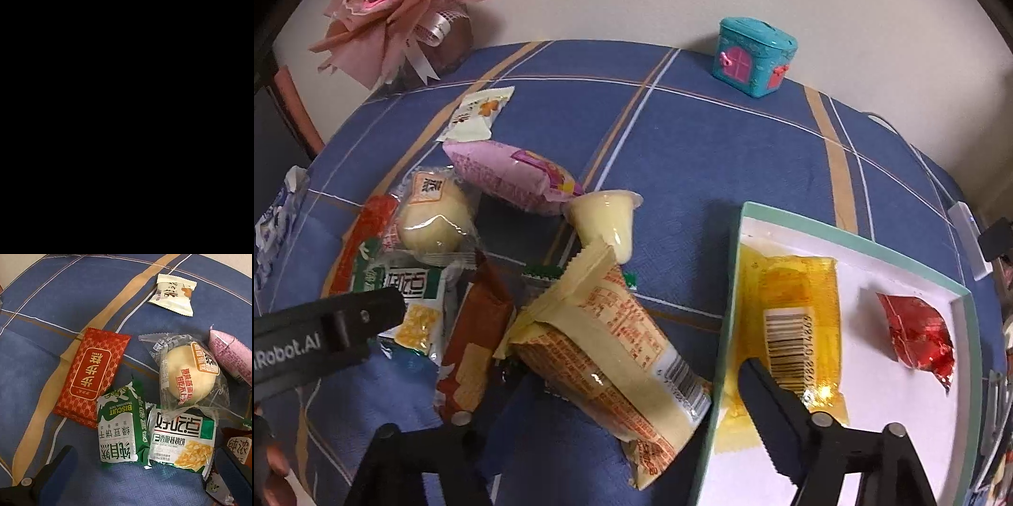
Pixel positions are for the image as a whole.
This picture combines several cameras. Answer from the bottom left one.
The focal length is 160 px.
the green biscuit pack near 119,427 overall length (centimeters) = 6.1
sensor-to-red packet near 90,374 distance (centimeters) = 16.4
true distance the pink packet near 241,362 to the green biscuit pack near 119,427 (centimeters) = 12.9
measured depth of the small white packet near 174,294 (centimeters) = 19.1
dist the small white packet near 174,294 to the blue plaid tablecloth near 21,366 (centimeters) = 23.8
